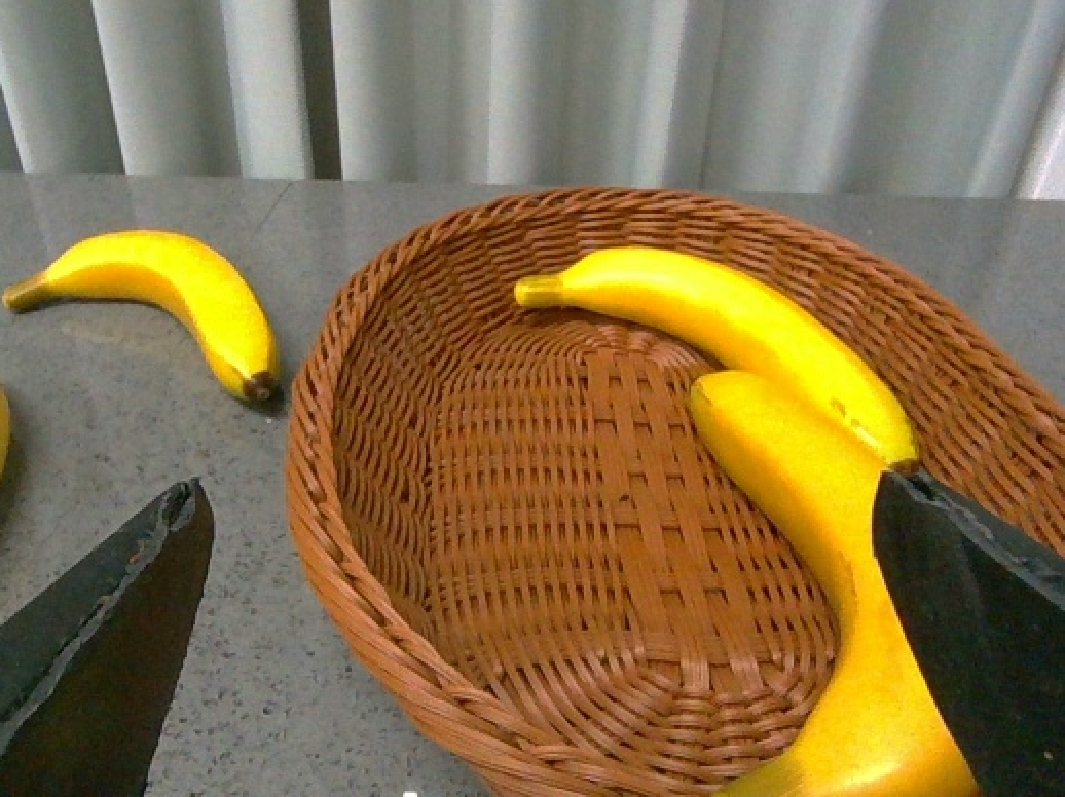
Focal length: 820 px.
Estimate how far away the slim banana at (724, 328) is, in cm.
36.6
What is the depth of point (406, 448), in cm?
32.1
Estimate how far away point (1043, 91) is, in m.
0.568
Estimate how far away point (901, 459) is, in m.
0.283
